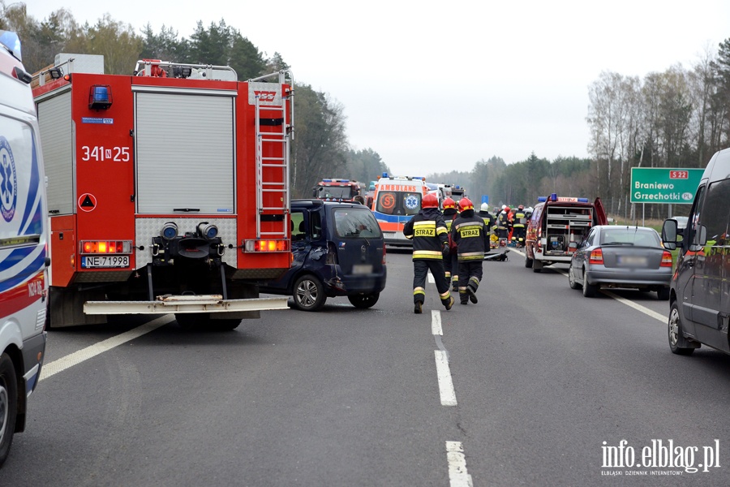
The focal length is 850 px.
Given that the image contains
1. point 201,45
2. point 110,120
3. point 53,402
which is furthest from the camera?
point 201,45

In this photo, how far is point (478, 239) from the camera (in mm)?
15688

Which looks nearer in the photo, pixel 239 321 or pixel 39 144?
pixel 39 144

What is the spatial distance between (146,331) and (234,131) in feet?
10.1

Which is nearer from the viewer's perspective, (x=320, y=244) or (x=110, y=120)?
(x=110, y=120)

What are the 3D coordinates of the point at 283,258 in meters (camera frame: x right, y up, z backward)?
(-1.04, -0.19, -10.88)

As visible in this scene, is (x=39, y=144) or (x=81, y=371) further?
(x=81, y=371)

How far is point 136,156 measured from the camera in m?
10.3

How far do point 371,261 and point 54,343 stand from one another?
5504mm

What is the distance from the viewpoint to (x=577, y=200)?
25.3m

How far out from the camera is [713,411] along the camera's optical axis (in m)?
7.21

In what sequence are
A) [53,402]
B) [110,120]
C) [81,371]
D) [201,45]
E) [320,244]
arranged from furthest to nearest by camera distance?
1. [201,45]
2. [320,244]
3. [110,120]
4. [81,371]
5. [53,402]

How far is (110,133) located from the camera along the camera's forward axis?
1022cm

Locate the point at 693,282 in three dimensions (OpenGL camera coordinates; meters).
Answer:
(3.57, -0.42, -9.27)

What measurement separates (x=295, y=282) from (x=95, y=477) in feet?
29.6

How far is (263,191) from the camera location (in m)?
10.7

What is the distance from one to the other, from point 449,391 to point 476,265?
812cm

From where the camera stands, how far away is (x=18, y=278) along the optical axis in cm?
529

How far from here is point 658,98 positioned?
261 feet

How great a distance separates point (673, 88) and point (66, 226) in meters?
77.1

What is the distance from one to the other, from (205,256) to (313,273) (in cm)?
369

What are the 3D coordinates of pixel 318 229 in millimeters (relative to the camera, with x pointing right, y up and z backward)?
(-768, 234, -14047)

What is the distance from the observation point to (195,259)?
10.5 meters
